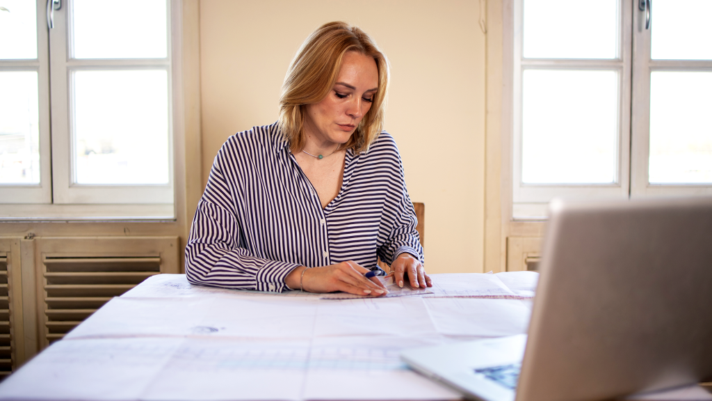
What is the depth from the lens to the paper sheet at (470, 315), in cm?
91.8
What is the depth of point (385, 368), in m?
0.663
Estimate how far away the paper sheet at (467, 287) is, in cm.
114.8
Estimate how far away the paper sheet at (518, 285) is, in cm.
119.7
